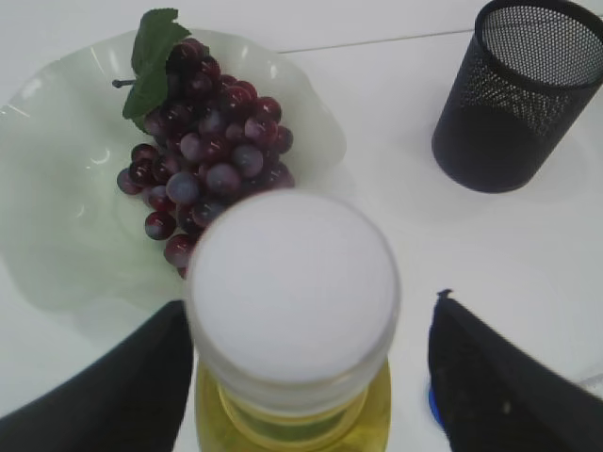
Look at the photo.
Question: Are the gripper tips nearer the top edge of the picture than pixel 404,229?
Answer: No.

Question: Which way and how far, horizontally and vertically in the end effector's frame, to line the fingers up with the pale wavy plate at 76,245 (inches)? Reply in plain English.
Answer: Move the gripper 5.6 inches left and 2.0 inches down.

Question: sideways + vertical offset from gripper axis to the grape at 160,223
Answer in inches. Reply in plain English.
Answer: To line the gripper up with the grape at 160,223 in its own frame, it should move 3.5 inches left and 1.4 inches down.

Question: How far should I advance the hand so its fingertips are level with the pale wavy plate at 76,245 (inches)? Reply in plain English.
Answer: Roughly 6.3 inches.

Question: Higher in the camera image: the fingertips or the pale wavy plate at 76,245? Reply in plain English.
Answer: The pale wavy plate at 76,245 is higher in the camera image.

